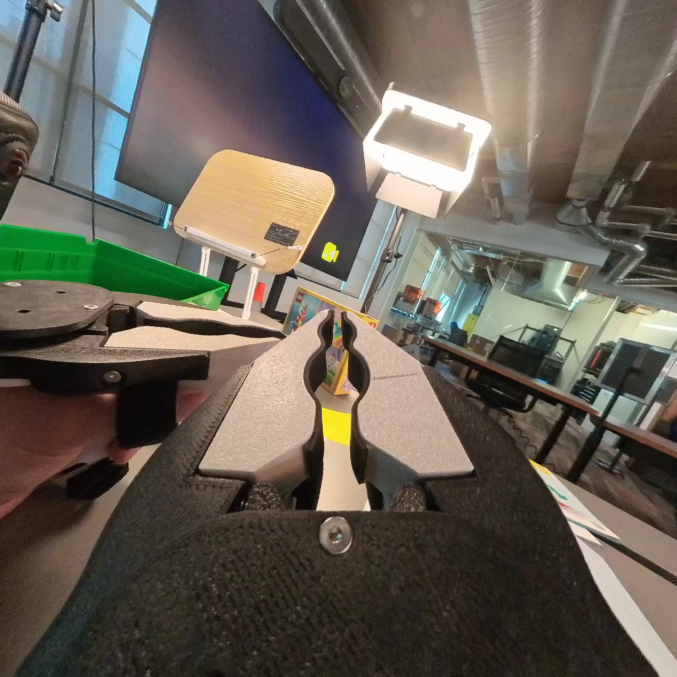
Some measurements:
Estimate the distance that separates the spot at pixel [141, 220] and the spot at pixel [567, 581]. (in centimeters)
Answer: 321cm
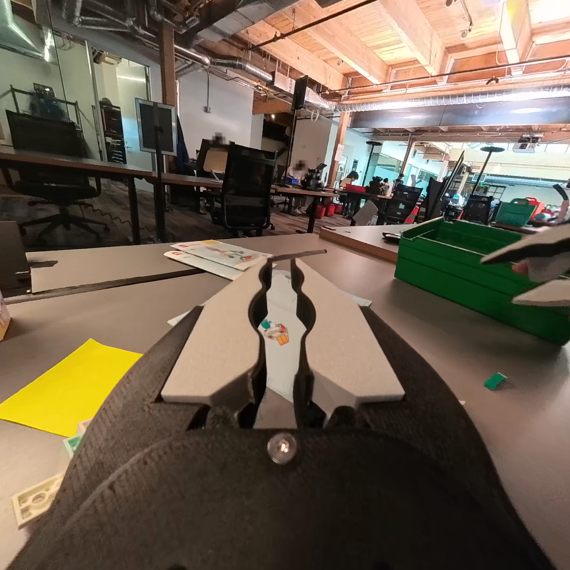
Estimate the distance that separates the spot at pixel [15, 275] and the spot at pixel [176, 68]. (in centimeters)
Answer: 665cm
